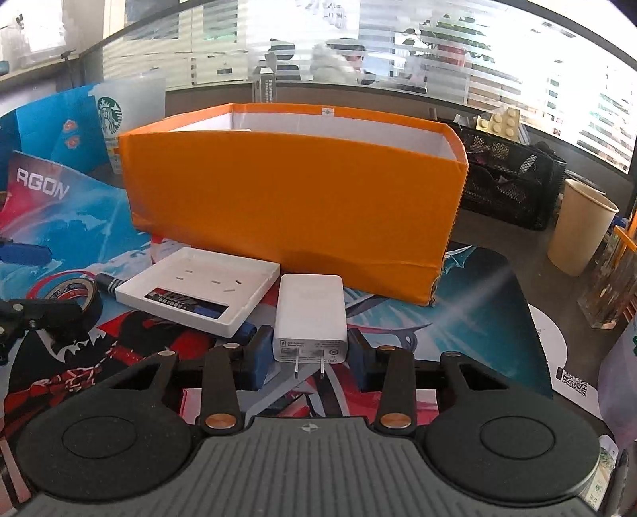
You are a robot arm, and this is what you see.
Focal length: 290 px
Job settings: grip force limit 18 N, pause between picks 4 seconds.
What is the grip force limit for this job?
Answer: The grip force limit is 18 N.
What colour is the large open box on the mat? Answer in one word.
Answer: Orange
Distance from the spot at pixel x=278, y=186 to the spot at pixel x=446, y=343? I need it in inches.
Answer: 5.7 inches.
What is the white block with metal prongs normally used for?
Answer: Charging electronic devices
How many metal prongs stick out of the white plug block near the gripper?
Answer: There are two metal prongs.
